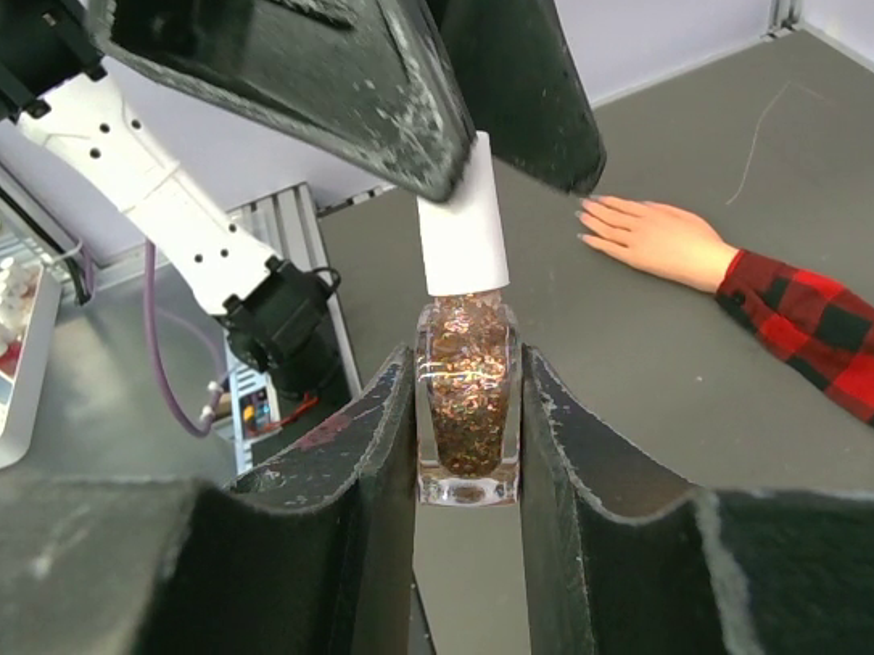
The true length of the glitter polish bottle @ (465,350), not its pixel size, is 62 millimetres.
To fit around the glitter polish bottle @ (465,350), the fingers should spread 18 millimetres.
